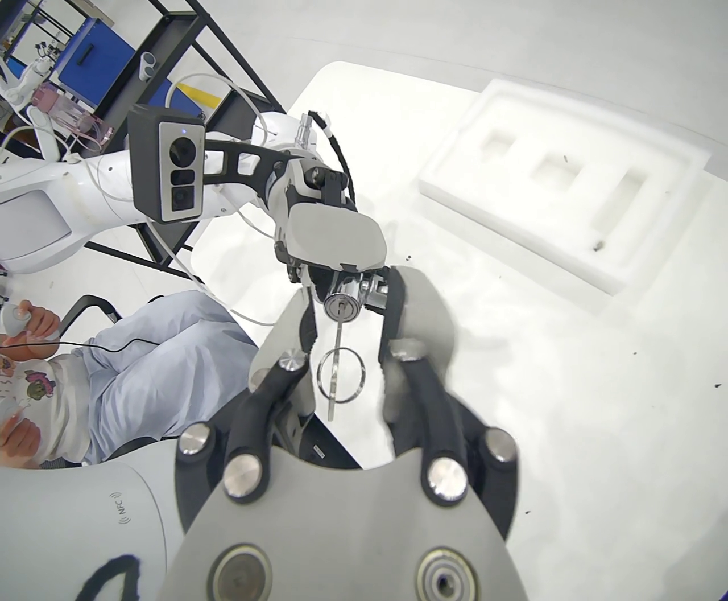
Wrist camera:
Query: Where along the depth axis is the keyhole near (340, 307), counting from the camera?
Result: approx. 14.8 cm
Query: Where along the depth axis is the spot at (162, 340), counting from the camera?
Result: approx. 74.9 cm
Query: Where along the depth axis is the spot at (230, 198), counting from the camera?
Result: approx. 29.7 cm
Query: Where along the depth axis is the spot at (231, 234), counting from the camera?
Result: approx. 59.6 cm
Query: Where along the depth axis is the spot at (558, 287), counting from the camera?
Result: approx. 34.6 cm
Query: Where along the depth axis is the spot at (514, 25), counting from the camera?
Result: approx. 106.8 cm
